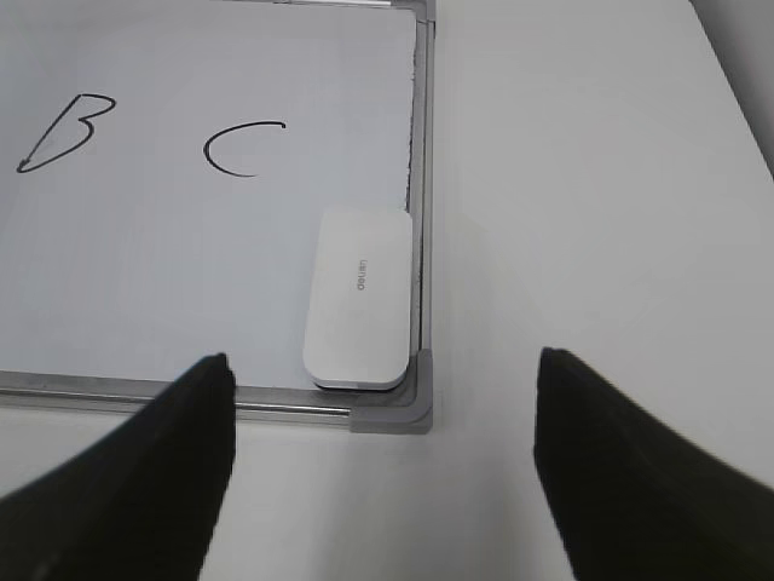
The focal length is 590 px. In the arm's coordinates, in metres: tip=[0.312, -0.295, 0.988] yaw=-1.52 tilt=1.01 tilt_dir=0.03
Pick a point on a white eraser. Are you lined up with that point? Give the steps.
White eraser: pixel (358, 321)
Spot straight below the gripper: (361, 554)
Error right in the image ≈ -0.003 m
Error up in the image ≈ 0.118 m
Image right, in the arm's axes = (cos(yaw), sin(yaw)) = (cos(-1.52), sin(-1.52)) = (0.051, -0.999)
Image up, in the arm's axes = (-sin(yaw), cos(yaw)) = (0.999, 0.051)
Move = error right × image right + error up × image up = -0.003 × (0.051, -0.999) + 0.118 × (0.999, 0.051) = (0.118, 0.009) m
Goal = tip + move = (0.312, -0.295) + (0.118, 0.009) = (0.430, -0.286) m
Distance to move = √(0.118² + 0.009²) = 0.118 m
Lined up (within 0.02 m)? 0.118 ≥ 0.02, so no
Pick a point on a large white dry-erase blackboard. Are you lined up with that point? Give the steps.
Large white dry-erase blackboard: pixel (184, 136)
Spot straight below the gripper: (361, 554)
Error right in the image ≈ -0.143 m
Error up in the image ≈ 0.310 m
Image right, in the arm's axes = (cos(yaw), sin(yaw)) = (cos(-1.52), sin(-1.52)) = (0.051, -0.999)
Image up, in the arm's axes = (-sin(yaw), cos(yaw)) = (0.999, 0.051)
Move = error right × image right + error up × image up = -0.143 × (0.051, -0.999) + 0.310 × (0.999, 0.051) = (0.302, 0.159) m
Goal = tip + move = (0.312, -0.295) + (0.302, 0.159) = (0.614, -0.136) m
Distance to move = √(0.302² + 0.159²) = 0.341 m
Lined up (within 0.02 m)? 0.341 ≥ 0.02, so no
